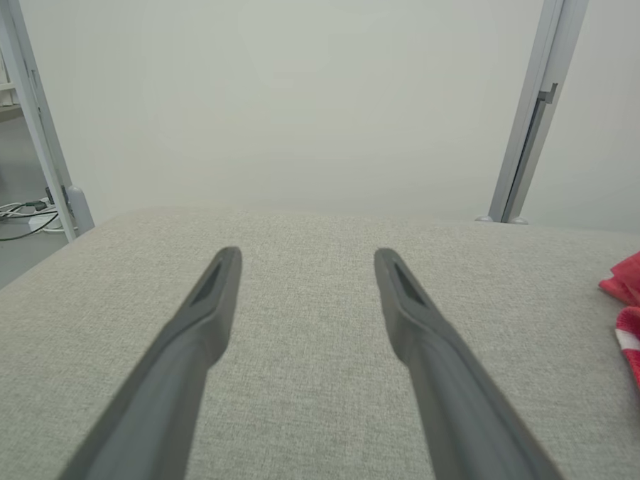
estimated depth of pixel [516, 155] (cm): 65.9
farther from camera (pixel [38, 145] vs pixel [35, 375]): pixel [38, 145]
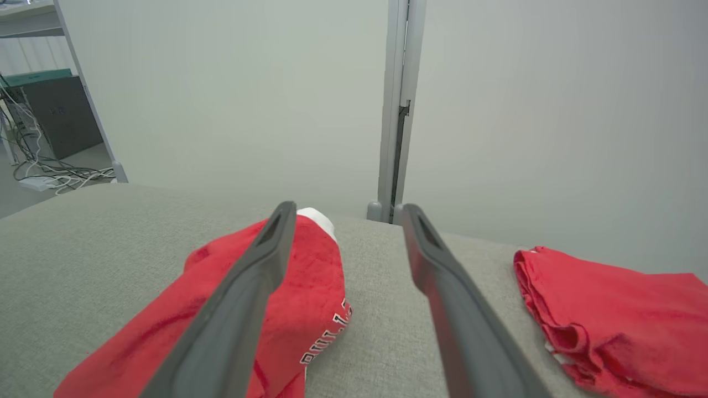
estimated depth of pixel [650, 195] (cm): 50.8
farther from camera (pixel [74, 293] vs pixel [276, 249]): pixel [74, 293]
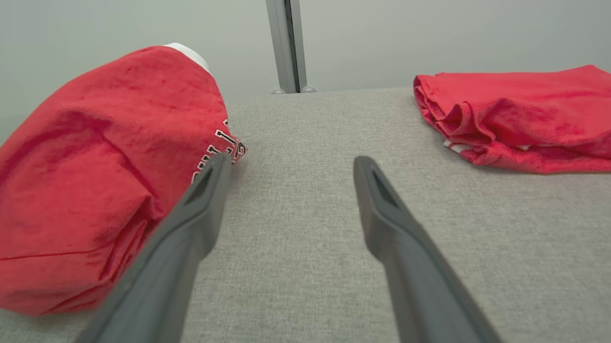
estimated depth of pixel [549, 124] (cm): 23.4
farther from camera (pixel [4, 25] vs pixel [189, 199]): pixel [4, 25]
